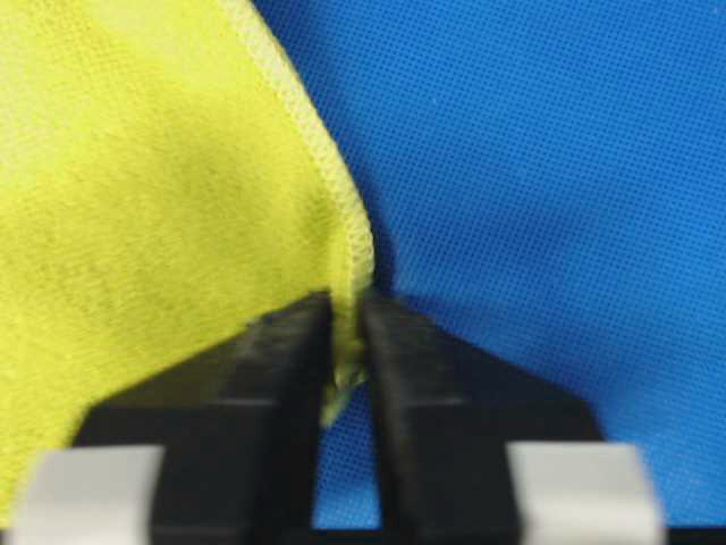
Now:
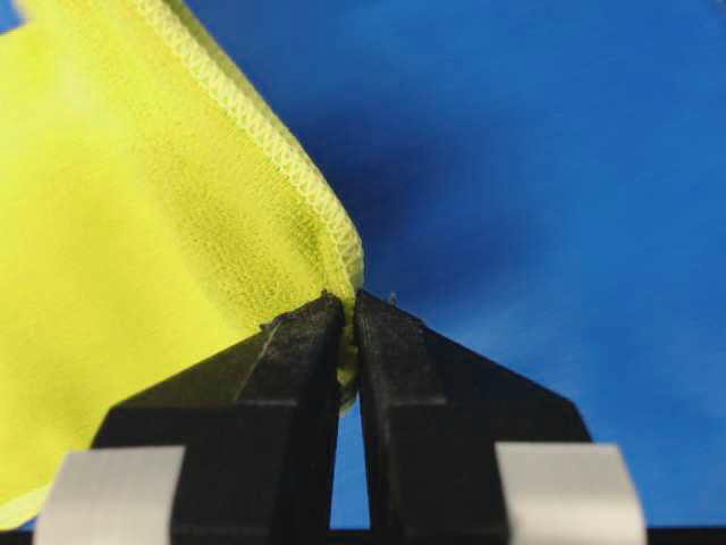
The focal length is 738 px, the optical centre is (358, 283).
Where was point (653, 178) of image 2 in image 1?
out of view
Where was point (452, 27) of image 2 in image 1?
[597, 60]
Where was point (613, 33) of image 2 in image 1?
out of view
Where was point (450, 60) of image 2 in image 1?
[592, 106]
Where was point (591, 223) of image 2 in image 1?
out of view
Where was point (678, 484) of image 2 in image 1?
out of view
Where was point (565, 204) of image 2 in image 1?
out of view
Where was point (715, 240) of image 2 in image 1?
out of view
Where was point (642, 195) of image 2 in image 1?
out of view
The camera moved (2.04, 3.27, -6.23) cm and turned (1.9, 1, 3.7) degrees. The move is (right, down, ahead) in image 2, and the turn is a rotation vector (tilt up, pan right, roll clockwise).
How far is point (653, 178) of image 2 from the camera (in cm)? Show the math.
In image 1: out of view, so can't triangulate
Estimated depth ≈ 24.2 cm
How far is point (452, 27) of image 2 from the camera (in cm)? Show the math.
In image 1: (597, 60)
Lens distortion: small
Corrected for the turn = (597, 60) rotated by (-1.9, -1, -3.7) degrees = (567, 73)
Shift in x = 567 − 452 = 115 px
Pixels from centre = 567 − 358 = 209 px
Depth = (focal length × move right − pixels from centre × move ahead) ÷ shift = (738 × 2.04 − 209 × (-6.23)) ÷ 115 = (1505.52 − (-1302.07)) ÷ 115 = 2807.59 ÷ 115 = 24.4 cm
